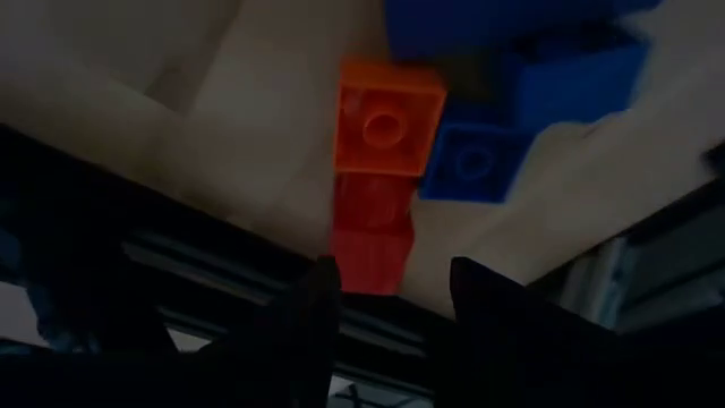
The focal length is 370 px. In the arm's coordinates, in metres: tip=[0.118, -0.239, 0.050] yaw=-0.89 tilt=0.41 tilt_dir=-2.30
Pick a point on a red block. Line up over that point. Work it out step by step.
Red block: at (374, 237)
Spot straight below the gripper: (386, 198)
Error right in the picture ~ -0.006 m
Error up in the picture ~ -0.015 m
Picture right, in the arm's axes = (cos(yaw), sin(yaw)) = (cos(-0.89), sin(-0.89)) = (0.629, -0.777)
Picture up, in the arm's axes = (-sin(yaw), cos(yaw)) = (0.777, 0.629)
Move = error right * picture right + error up * picture up = -0.006 * (0.629, -0.777) + (-0.015) * (0.777, 0.629) = (-0.015, -0.005) m
Goal = tip + move = (0.118, -0.239) + (-0.015, -0.005) = (0.103, -0.244) m
Length of the move = sqrt((-0.015)**2 + (-0.005)**2) = 0.016 m
Lined up to begin with (within 0.02 m)? 0.016 < 0.02, so yes
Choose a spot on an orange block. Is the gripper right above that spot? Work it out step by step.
Orange block: at (391, 95)
Spot straight below the gripper: (386, 198)
Error right in the picture ~ 0.000 m
Error up in the picture ~ 0.038 m
Picture right, in the arm's axes = (cos(yaw), sin(yaw)) = (cos(-0.89), sin(-0.89)) = (0.629, -0.777)
Picture up, in the arm's axes = (-sin(yaw), cos(yaw)) = (0.777, 0.629)
Move = error right * picture right + error up * picture up = 0.000 * (0.629, -0.777) + 0.038 * (0.777, 0.629) = (0.030, 0.024) m
Goal = tip + move = (0.118, -0.239) + (0.030, 0.024) = (0.148, -0.215) m
Length of the move = sqrt(0.030**2 + 0.024**2) = 0.038 m
Lined up (within 0.02 m)? 0.038 >= 0.02, so no
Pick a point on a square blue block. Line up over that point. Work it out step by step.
Square blue block: at (568, 71)
Spot straight below the gripper: (386, 198)
Error right in the picture ~ 0.046 m
Error up in the picture ~ 0.049 m
Picture right, in the arm's axes = (cos(yaw), sin(yaw)) = (cos(-0.89), sin(-0.89)) = (0.629, -0.777)
Picture up, in the arm's axes = (-sin(yaw), cos(yaw)) = (0.777, 0.629)
Move = error right * picture right + error up * picture up = 0.046 * (0.629, -0.777) + 0.049 * (0.777, 0.629) = (0.067, -0.005) m
Goal = tip + move = (0.118, -0.239) + (0.067, -0.005) = (0.185, -0.244) m
Length of the move = sqrt(0.067**2 + (-0.005)**2) = 0.067 m
Lined up to begin with (within 0.02 m)? 0.067 >= 0.02, so no
